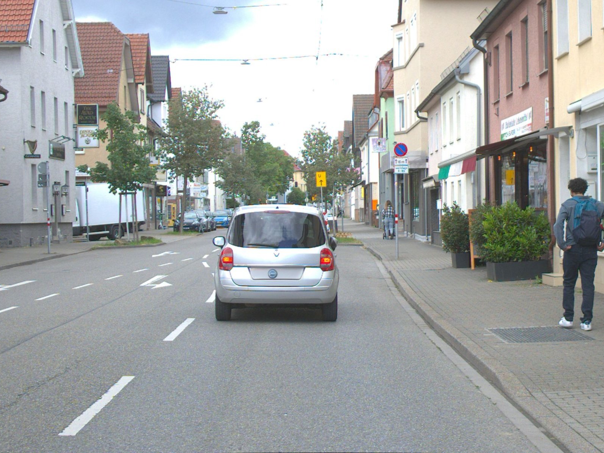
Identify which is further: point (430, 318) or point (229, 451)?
point (430, 318)

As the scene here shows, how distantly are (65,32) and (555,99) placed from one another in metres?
37.2

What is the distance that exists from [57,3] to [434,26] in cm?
1631

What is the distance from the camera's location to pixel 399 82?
73723 mm

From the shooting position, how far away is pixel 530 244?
78.0ft

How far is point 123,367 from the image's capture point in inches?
489

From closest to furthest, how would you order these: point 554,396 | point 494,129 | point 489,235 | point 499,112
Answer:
point 554,396
point 489,235
point 499,112
point 494,129

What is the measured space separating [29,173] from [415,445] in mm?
44007

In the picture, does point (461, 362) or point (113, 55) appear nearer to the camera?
point (461, 362)

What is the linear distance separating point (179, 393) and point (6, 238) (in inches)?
1462

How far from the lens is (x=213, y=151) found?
7920cm

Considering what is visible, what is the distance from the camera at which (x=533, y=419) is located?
941cm

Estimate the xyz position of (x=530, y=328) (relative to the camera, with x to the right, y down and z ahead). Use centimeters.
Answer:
(274, 122, 1550)

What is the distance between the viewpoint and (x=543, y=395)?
1041 cm

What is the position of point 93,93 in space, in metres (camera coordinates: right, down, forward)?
(-11.94, -7.57, 74.02)

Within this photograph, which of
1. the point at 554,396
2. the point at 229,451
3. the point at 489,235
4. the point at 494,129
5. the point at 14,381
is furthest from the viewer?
the point at 494,129

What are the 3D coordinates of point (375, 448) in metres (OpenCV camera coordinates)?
(0.47, 1.42, 8.33)

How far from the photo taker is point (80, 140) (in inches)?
2381

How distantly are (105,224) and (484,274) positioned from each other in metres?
41.9

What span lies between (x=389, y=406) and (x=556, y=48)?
15890 mm

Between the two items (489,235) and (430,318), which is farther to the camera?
(489,235)

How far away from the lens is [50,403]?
1021 cm

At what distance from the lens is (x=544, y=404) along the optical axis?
10.1m
